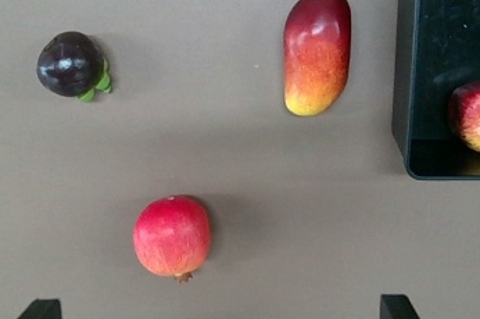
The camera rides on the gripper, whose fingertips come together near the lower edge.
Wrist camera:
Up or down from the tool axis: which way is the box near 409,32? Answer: Up.
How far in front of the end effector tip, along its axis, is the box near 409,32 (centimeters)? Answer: Approx. 30.0 cm.
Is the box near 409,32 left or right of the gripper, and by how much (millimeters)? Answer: 138 mm right.
